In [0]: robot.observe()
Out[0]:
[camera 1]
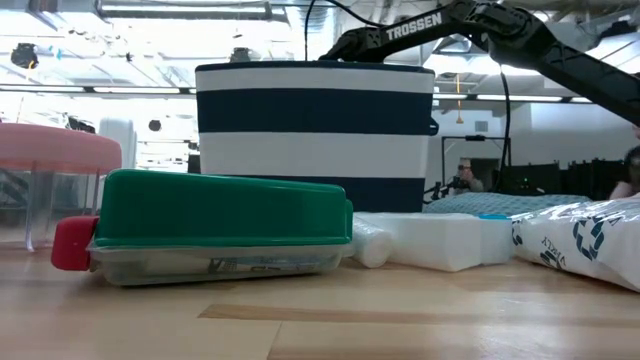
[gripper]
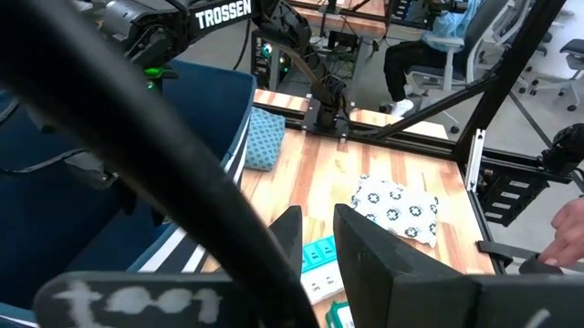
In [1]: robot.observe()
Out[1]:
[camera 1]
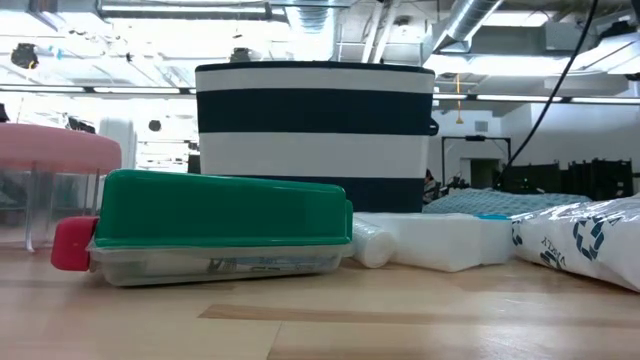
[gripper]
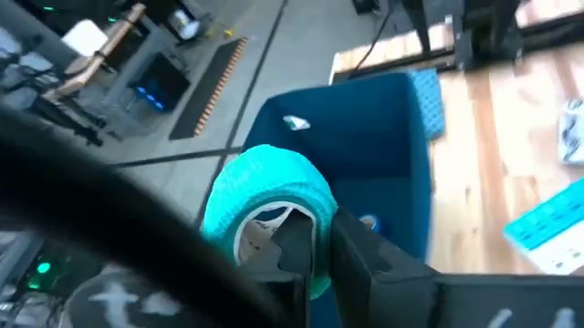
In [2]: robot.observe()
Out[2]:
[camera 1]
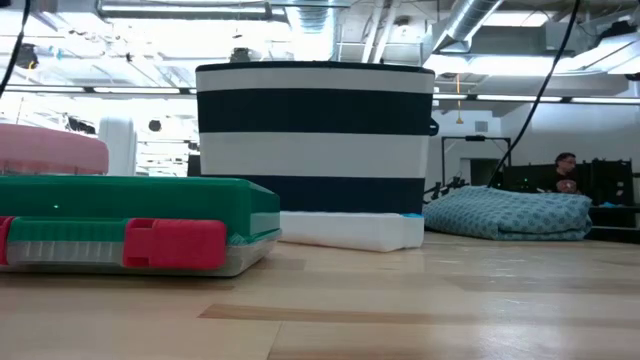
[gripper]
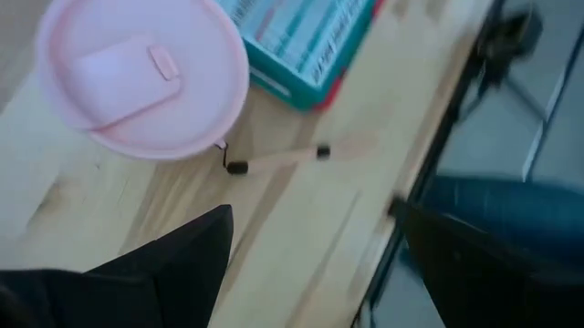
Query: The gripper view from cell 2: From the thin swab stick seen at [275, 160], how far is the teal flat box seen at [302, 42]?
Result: around 97 millimeters
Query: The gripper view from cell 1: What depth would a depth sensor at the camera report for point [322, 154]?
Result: around 631 millimeters
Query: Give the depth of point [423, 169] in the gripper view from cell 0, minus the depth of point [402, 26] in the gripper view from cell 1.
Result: -1519 millimeters
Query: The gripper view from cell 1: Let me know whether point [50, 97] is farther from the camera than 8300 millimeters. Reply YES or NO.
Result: NO
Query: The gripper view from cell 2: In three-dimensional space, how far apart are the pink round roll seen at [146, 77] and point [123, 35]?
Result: around 21 millimeters
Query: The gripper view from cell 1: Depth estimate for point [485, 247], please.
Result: around 479 millimeters
